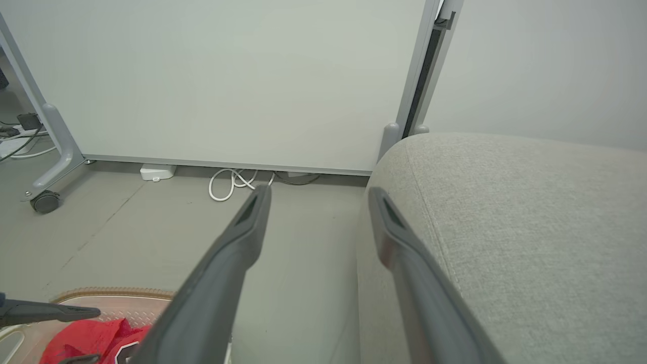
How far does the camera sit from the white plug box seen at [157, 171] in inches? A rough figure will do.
31 in
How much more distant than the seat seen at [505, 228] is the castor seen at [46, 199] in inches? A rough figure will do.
17 in
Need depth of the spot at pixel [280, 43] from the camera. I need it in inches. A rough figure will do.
22 in
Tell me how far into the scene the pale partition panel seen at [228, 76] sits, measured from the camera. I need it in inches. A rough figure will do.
24 in
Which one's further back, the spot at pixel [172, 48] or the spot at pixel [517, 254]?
The spot at pixel [172, 48]
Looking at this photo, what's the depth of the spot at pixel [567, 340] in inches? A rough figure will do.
6 in
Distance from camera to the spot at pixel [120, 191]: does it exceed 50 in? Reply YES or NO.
NO
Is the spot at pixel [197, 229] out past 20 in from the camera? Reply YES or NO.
YES
